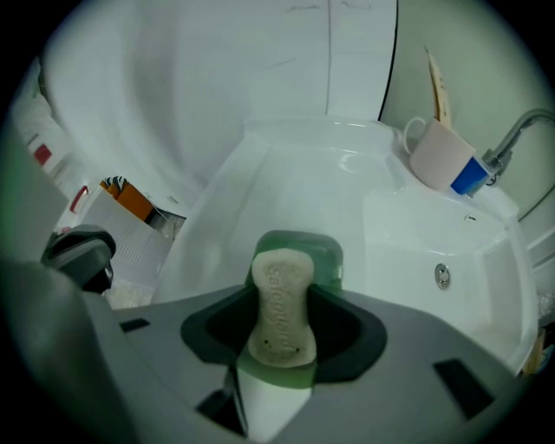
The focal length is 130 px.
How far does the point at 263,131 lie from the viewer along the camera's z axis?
22.5 centimetres

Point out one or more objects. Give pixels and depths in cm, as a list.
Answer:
- white ceramic sink [286,165]: 18.8 cm
- green plastic soap dish [326,256]: 10.4 cm

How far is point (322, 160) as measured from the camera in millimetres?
187

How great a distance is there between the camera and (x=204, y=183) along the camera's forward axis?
18.92 inches

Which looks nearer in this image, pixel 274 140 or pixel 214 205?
pixel 214 205

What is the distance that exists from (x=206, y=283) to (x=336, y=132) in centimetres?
29.0

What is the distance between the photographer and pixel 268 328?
3.44 inches

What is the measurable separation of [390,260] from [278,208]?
0.142m

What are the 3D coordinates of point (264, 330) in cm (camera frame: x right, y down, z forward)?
(-1.2, 8.9, 8.7)

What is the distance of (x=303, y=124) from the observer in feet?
0.671

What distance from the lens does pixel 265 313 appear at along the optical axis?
0.091 m

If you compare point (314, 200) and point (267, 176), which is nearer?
point (314, 200)

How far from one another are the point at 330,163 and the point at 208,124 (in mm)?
314

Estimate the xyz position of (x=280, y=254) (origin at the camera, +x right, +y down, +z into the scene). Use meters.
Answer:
(0.001, 0.028, 0.106)

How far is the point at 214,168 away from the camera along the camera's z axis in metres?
0.396

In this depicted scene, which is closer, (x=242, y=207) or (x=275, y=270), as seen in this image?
(x=275, y=270)

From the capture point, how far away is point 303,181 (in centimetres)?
17.2

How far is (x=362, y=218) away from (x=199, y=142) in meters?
0.447
